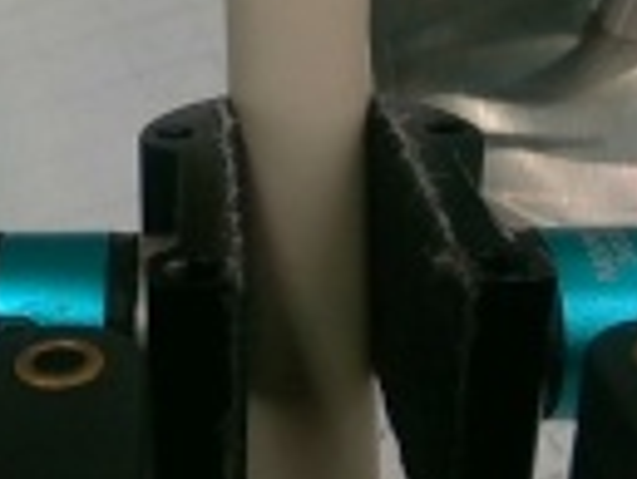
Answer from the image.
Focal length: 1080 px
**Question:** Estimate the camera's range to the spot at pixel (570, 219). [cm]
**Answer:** 28.1 centimeters

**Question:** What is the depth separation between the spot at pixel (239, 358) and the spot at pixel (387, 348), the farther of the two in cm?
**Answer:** 2.1 centimeters

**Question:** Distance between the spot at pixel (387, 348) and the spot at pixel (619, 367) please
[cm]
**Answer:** 3.1 centimeters

